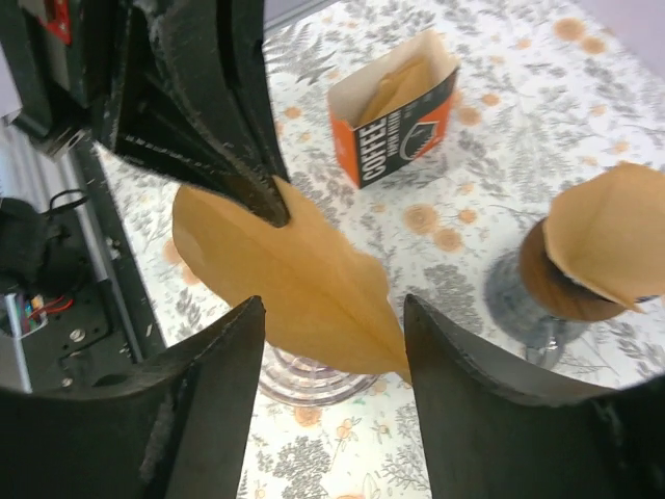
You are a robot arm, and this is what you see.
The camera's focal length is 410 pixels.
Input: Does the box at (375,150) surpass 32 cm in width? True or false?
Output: false
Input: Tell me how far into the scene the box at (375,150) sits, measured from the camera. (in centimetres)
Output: That's 44.3 cm.
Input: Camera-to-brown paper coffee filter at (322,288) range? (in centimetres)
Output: About 17.7 cm from the camera.
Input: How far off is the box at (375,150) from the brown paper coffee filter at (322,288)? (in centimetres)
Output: About 29.8 cm.
